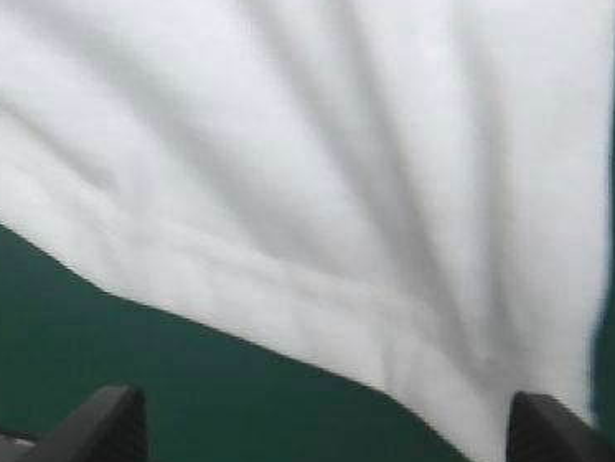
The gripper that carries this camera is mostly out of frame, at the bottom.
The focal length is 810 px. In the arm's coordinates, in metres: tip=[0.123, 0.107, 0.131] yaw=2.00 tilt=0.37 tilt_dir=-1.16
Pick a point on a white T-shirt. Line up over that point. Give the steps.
White T-shirt: at (297, 111)
Spot straight below the gripper: (419, 301)
Error right in the picture ≈ -0.028 m
Error up in the picture ≈ 0.038 m
Picture right, in the arm's axes = (cos(yaw), sin(yaw)) = (cos(2.00), sin(2.00)) = (-0.416, 0.909)
Picture up, in the arm's axes = (-sin(yaw), cos(yaw)) = (-0.909, -0.416)
Move = error right * picture right + error up * picture up = -0.028 * (-0.416, 0.909) + 0.038 * (-0.909, -0.416) = (-0.023, -0.041) m
Goal = tip + move = (0.123, 0.107) + (-0.023, -0.041) = (0.100, 0.066) m
Distance to move = sqrt((-0.023)^2 + (-0.041)^2) = 0.047 m
Lined up before moving (within 0.02 m)? 0.047 >= 0.02, so no
